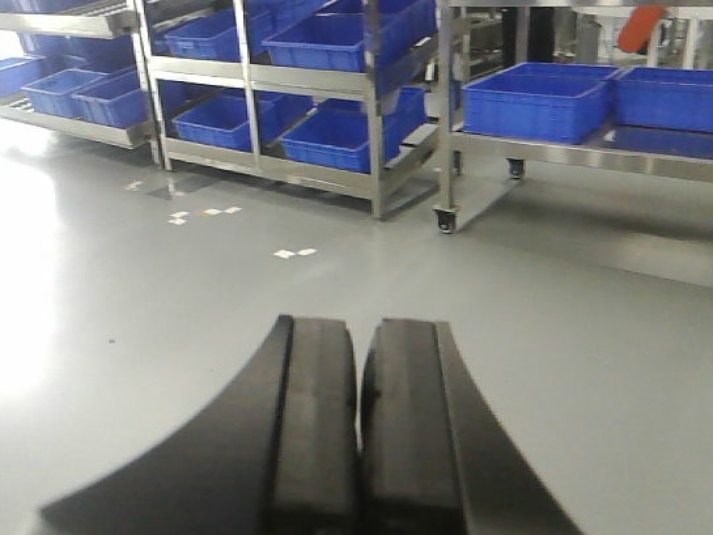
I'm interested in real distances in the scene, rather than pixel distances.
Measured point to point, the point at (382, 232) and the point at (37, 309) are 1.18 m apart.
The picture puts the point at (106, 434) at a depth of 1.47 m.
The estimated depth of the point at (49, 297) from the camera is 2.07 m.
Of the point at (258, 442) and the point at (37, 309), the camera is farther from the point at (37, 309).
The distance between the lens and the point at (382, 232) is 2.40 m.
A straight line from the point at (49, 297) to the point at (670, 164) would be 1.93 m long.
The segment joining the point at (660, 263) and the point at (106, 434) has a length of 1.67 m.
